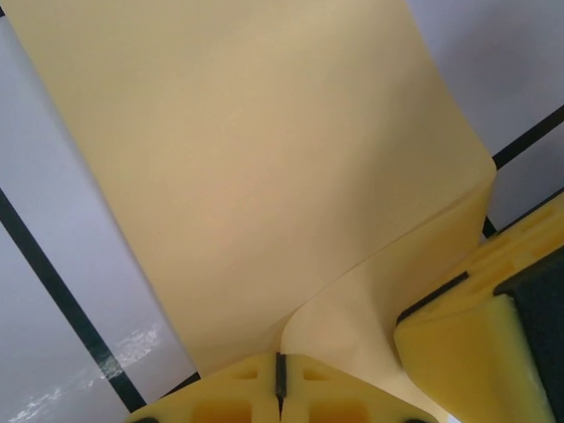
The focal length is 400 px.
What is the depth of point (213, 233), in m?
0.097
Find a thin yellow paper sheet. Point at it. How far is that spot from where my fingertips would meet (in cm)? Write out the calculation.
Where the fingertips would meet: at (281, 375), depth ≈ 9.4 cm
Thin yellow paper sheet: at (269, 135), depth ≈ 10.2 cm
Ahead = object depth - fingertip depth = 10.2 - 9.4 = 0.8 cm
Right of the fingertips ≈ -0.3 cm
Down from the fingertips ≈ -5.9 cm
Total distance = sqrt(ahead^2 + right^2 + down^2) = sqrt(0.8^2 + (-0.3)^2 + (-5.9)^2) = 6.0 cm
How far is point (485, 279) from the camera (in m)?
0.077
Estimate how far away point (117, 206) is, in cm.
9.4
